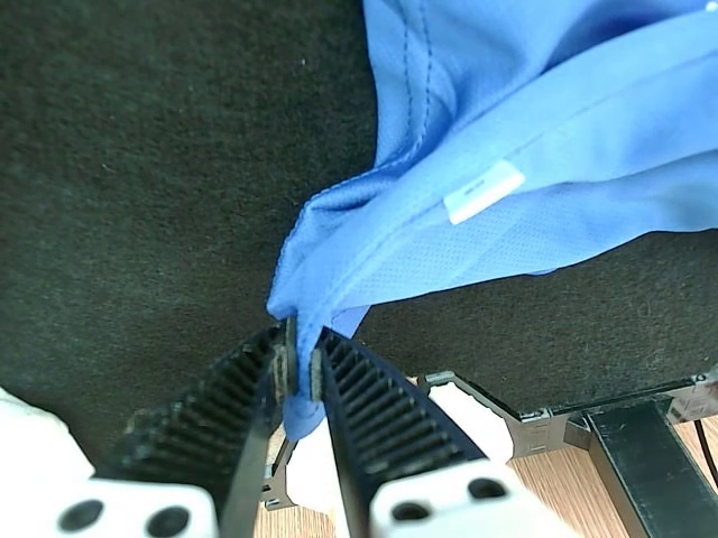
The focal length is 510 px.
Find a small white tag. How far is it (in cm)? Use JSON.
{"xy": [482, 187], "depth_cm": 13.8}
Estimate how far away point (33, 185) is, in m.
0.144
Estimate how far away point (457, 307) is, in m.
0.208
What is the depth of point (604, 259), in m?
0.199
